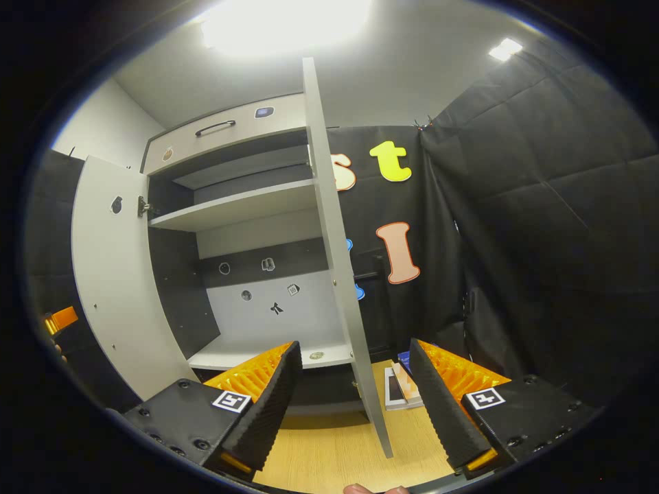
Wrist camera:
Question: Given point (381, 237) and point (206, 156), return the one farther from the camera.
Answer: Point (381, 237) lies farther out.

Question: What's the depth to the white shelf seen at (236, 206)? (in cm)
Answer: The camera is 47.2 centimeters from the white shelf seen at (236, 206).

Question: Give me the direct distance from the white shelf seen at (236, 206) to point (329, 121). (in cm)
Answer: They're about 94.3 centimeters apart.

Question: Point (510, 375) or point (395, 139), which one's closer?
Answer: It's point (510, 375).

